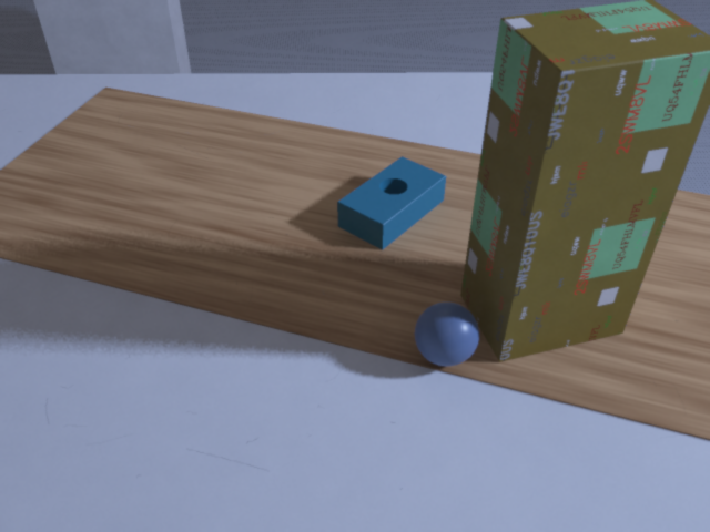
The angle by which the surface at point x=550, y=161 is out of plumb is 0°.
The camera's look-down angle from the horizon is 42°.
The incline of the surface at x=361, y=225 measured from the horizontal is 90°.
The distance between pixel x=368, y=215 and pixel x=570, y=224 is 6.9 inches.
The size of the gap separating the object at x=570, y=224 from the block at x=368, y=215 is 2.8 inches.
